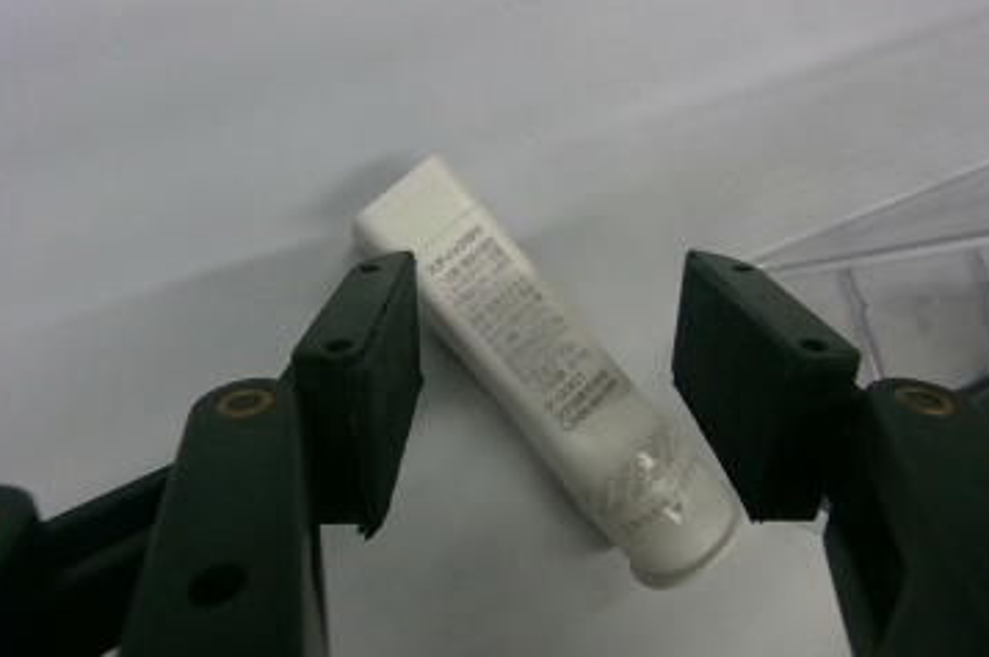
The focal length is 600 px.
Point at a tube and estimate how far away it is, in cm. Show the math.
Pixel: (551, 368)
Edge pixels: (392, 188), (709, 560)
Span in the image = √((709 − 392)² + (560 − 188)²) = 489 px
Actual span ≈ 8.6 cm
Depth = focal length × actual span / span in the image = 600 × 8.6 / 489 = 10.6 cm
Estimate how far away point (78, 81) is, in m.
0.106
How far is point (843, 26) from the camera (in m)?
0.149
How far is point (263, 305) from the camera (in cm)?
11.2
